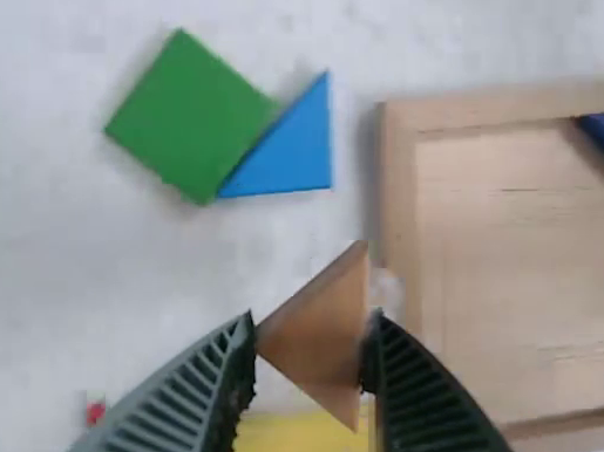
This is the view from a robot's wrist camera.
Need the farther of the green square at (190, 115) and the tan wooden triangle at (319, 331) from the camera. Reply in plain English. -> The green square.
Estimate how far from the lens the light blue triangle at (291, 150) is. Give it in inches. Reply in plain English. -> I'd estimate 6.2 in.
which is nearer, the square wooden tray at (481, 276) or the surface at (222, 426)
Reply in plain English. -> It looks like the surface at (222, 426) is nearer.
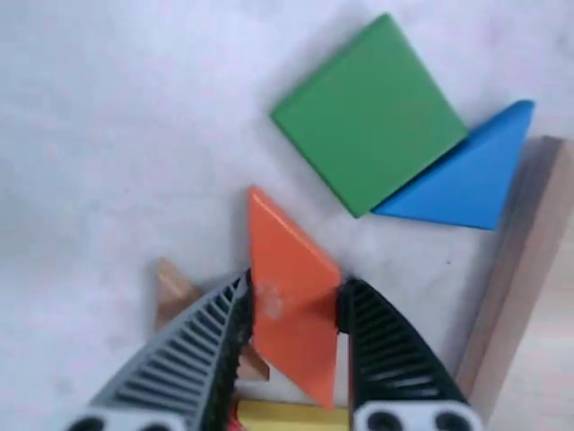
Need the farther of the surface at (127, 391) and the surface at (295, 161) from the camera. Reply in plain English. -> The surface at (295, 161).
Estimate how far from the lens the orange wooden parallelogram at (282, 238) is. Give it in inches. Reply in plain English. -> I'd estimate 4.2 in.
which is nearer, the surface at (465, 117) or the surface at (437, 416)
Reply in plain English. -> It looks like the surface at (437, 416) is nearer.
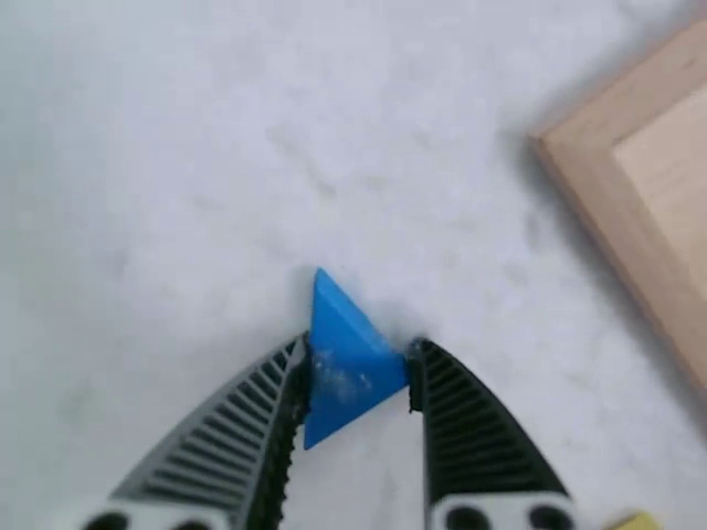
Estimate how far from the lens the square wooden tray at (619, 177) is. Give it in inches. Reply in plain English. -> I'd estimate 4.0 in.
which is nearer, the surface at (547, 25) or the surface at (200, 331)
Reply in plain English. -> It looks like the surface at (547, 25) is nearer.
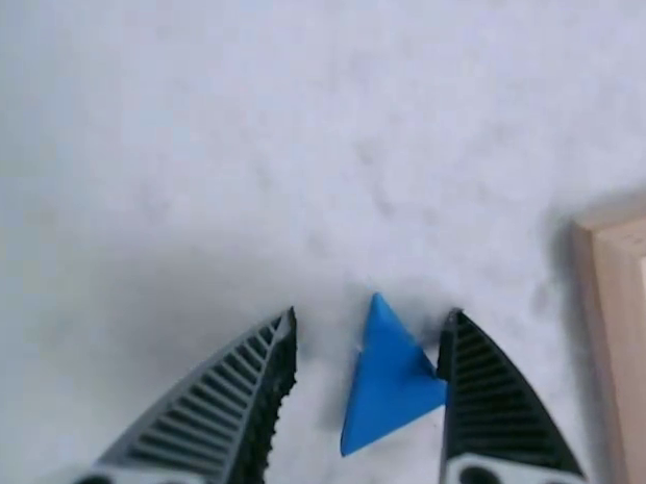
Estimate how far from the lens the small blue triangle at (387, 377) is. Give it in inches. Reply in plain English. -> I'd estimate 4.6 in.
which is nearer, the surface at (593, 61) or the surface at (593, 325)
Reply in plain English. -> It looks like the surface at (593, 61) is nearer.
